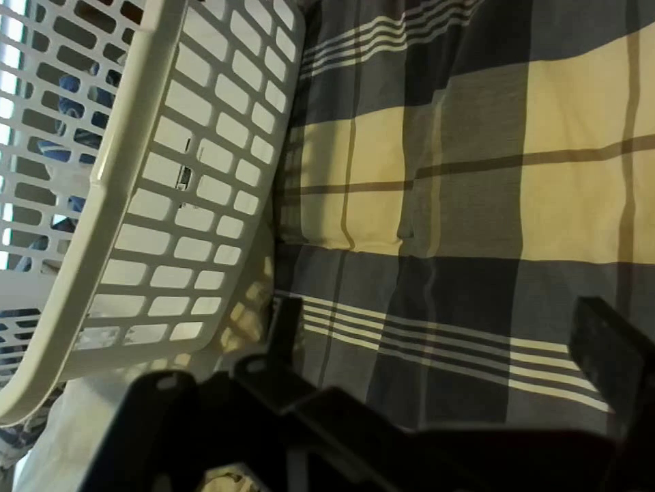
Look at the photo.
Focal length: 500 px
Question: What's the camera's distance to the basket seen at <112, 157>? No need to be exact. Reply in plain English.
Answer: Depth: 0.36 meters.

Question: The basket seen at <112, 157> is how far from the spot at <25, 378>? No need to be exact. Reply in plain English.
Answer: My estimate is 0.18 meters.

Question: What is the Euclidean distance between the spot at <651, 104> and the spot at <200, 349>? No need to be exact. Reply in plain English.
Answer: Straight line: 0.49 meters.

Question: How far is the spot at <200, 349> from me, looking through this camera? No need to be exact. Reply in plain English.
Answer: The camera is 0.58 meters from the spot at <200, 349>.

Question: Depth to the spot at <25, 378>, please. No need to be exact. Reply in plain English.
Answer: It's about 0.38 meters away.

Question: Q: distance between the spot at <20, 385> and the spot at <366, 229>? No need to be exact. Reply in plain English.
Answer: That's roughly 0.34 meters.

